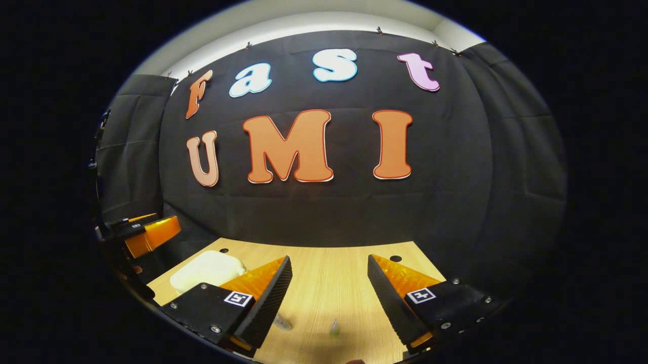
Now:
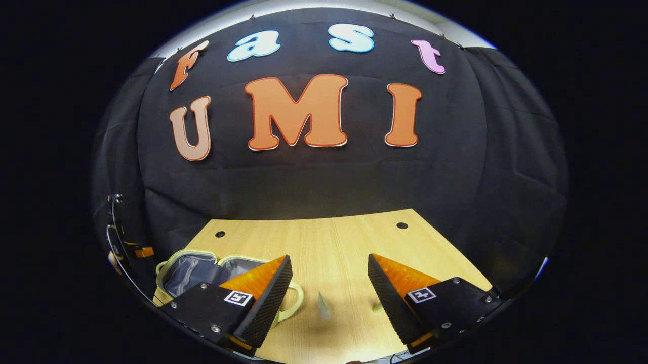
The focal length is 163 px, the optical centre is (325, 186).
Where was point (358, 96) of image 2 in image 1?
[342, 130]
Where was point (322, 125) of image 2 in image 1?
[309, 162]
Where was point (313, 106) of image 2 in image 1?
[300, 143]
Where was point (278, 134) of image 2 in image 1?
[271, 169]
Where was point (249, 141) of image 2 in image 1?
[248, 174]
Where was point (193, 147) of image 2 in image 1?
[206, 175]
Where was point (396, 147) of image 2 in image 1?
[386, 180]
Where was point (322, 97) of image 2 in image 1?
[308, 134]
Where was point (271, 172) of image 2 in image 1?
[268, 202]
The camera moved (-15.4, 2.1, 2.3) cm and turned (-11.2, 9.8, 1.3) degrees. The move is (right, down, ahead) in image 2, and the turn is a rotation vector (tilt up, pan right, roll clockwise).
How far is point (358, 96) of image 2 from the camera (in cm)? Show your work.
Match in image 1: (342, 130)
Lens distortion: too large to triangulate
Estimated depth ≈ 49.4 cm
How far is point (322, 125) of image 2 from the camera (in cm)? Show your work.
Match in image 1: (309, 162)
Lens distortion: too large to triangulate
Estimated depth ≈ 53.8 cm
